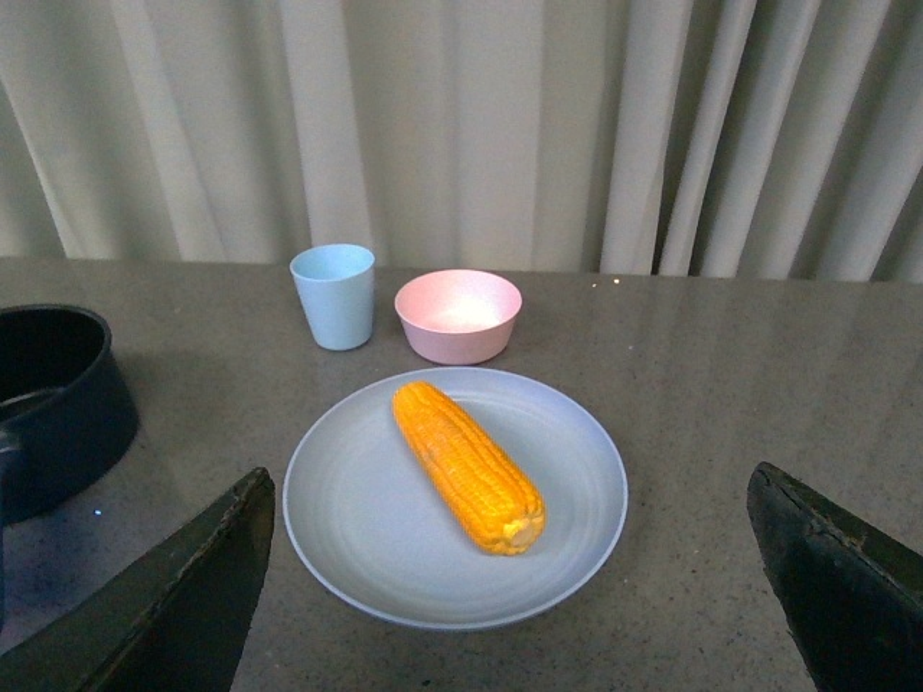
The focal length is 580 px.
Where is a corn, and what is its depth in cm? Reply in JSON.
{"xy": [469, 466], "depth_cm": 35.8}
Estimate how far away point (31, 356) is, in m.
0.483
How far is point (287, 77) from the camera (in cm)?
62.1
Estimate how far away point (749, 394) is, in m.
0.502
